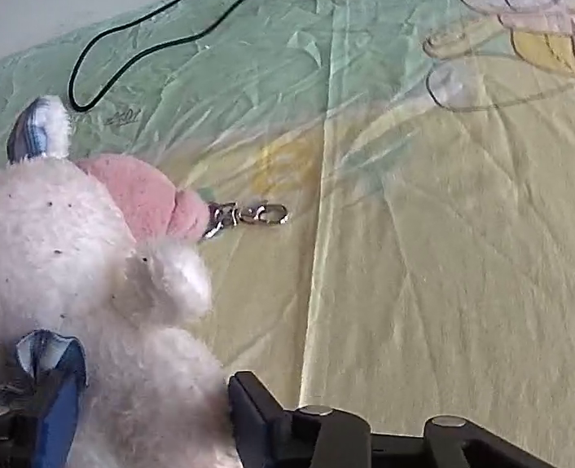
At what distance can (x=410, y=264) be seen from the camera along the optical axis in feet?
0.74

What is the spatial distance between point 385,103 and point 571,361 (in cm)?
17.6

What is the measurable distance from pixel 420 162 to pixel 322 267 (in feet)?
0.22

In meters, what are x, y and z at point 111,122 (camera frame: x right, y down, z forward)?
(-0.120, -0.078, 0.405)

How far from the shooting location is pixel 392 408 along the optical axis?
18.2 cm

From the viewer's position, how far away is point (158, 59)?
466mm

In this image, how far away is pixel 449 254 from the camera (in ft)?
0.73

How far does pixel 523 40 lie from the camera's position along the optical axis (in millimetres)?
311

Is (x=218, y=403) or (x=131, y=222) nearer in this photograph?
(x=218, y=403)

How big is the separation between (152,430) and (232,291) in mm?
122

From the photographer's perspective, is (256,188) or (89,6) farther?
(89,6)

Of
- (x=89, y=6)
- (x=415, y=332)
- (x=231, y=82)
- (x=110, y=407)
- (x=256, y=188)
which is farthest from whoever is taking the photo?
(x=89, y=6)

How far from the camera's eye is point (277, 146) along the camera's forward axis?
310mm

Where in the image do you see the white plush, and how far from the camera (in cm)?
[71, 310], 12.8 cm

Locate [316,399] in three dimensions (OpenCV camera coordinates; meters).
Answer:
(0.011, 0.053, 0.194)

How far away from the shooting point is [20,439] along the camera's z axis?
8.7 centimetres

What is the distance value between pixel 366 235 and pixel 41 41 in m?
0.56

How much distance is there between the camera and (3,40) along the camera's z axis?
655 millimetres
